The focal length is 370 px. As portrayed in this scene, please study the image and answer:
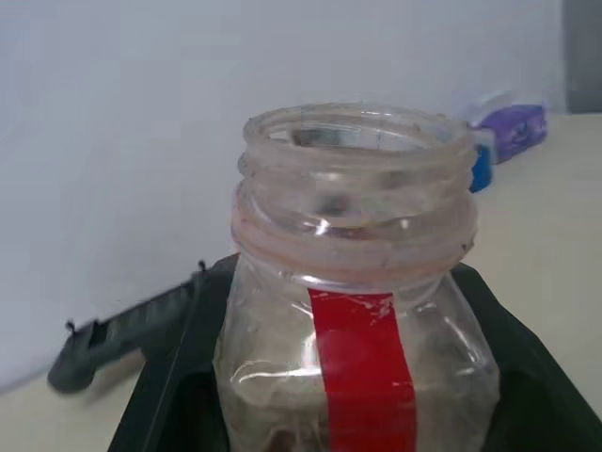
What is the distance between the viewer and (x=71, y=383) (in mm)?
373

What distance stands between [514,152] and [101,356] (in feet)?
2.177

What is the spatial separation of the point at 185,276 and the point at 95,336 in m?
0.150

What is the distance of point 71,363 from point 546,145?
74.6cm

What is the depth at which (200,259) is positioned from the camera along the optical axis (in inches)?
21.40

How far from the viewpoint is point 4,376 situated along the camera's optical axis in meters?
0.475

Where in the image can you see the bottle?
(358, 283)

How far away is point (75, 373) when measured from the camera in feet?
1.231

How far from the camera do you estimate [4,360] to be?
0.472m

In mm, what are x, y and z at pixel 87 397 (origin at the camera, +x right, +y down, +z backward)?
(-240, 192, -408)

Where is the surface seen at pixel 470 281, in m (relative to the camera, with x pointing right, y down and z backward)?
(0.033, 0.011, -0.072)

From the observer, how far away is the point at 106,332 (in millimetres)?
420

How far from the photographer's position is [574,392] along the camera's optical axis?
0.063 metres

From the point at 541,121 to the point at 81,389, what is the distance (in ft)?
2.499

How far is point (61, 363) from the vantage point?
383 mm
